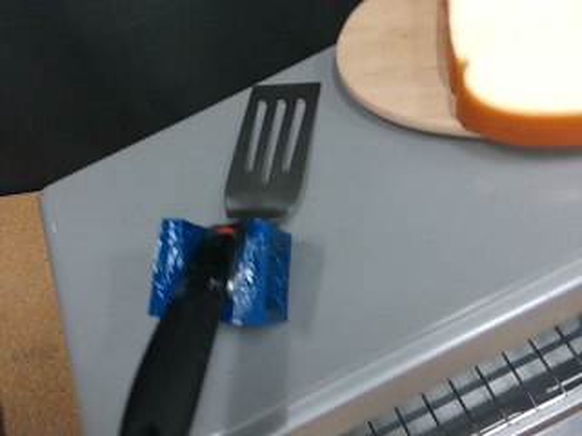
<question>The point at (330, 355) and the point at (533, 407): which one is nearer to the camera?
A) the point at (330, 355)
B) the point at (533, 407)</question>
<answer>A) the point at (330, 355)</answer>
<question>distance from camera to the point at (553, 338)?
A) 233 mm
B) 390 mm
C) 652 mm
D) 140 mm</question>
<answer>B) 390 mm</answer>
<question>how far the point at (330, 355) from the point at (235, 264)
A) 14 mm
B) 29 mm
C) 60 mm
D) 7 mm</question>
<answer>C) 60 mm</answer>
